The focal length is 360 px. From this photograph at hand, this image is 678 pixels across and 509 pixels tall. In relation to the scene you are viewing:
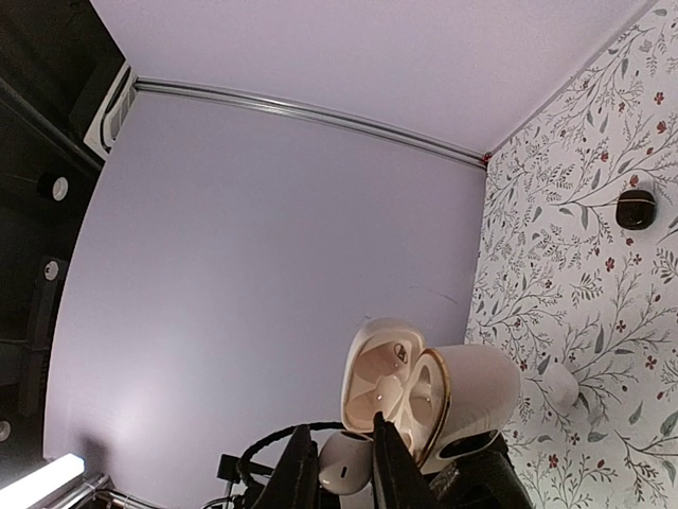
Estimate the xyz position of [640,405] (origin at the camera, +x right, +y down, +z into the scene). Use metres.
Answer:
(0.295, 0.150, 0.248)

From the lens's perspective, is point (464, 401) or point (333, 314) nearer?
point (464, 401)

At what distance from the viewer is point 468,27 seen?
1.578 feet

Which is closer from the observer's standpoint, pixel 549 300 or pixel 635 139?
pixel 635 139

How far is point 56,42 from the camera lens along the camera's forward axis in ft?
6.478

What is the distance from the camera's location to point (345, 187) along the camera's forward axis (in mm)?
830

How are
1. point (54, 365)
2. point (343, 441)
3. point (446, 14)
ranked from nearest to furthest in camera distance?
1. point (343, 441)
2. point (446, 14)
3. point (54, 365)

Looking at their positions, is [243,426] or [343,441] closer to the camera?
[343,441]

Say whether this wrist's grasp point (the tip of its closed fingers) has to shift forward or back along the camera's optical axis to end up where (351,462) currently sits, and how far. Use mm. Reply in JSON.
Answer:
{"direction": "back", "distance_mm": 20}

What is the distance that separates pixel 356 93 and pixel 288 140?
201 millimetres

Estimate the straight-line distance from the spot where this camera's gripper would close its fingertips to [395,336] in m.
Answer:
0.033

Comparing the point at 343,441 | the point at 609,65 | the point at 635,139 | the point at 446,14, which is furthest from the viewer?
the point at 446,14

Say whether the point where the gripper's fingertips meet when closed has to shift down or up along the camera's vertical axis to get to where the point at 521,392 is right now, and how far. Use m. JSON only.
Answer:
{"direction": "down", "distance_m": 0.154}

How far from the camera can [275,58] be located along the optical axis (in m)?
0.680

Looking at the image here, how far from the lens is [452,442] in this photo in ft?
0.289

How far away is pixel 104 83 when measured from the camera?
2093 millimetres

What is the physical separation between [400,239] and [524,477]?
0.565 m

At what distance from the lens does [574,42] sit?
16.64 inches

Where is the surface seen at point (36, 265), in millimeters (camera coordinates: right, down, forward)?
(-2315, 99, 2080)

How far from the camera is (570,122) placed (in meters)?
0.474

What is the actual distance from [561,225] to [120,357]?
0.907 metres

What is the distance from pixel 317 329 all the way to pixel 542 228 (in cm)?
49.1

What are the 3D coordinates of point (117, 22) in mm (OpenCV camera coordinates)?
(-493, -507, 580)

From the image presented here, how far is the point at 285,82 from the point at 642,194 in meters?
0.724

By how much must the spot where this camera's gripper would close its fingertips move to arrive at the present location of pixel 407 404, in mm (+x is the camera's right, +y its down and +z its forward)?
(19, -7, 7)

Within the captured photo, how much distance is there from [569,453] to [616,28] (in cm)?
58.2

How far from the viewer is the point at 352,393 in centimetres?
11.0
